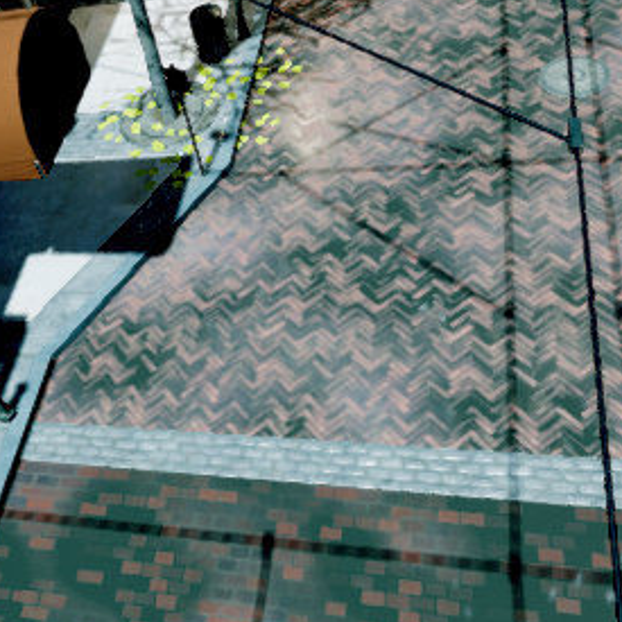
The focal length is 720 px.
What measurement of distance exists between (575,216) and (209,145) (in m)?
5.93

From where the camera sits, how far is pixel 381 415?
9286 mm

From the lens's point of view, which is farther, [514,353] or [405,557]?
[514,353]

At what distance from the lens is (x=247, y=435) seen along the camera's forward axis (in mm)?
9277

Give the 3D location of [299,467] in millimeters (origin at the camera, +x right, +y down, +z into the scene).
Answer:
(-169, 1967, 8911)

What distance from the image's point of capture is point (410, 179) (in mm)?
11912

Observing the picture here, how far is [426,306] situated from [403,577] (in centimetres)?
384

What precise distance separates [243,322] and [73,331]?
2576 millimetres

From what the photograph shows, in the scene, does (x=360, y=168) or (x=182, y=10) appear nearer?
(x=360, y=168)

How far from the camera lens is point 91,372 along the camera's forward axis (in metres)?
10.2

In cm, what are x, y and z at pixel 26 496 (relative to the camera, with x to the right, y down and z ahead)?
(-380, 247, 898)

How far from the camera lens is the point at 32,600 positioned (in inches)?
317

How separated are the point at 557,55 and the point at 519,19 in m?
1.25

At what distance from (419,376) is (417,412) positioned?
0.55 meters

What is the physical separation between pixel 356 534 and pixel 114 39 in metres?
11.8

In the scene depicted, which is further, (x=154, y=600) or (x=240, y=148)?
(x=240, y=148)

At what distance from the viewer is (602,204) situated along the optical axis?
11.1 m

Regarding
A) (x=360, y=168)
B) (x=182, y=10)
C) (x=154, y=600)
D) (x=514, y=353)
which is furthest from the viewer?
(x=182, y=10)

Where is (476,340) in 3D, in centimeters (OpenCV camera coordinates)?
(208, 44, 987)

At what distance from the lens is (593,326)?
3641mm

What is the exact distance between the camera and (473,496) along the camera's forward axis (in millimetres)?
8484

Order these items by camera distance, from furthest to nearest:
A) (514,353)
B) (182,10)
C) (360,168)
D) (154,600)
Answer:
(182,10) > (360,168) > (514,353) > (154,600)

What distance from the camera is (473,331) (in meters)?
9.97
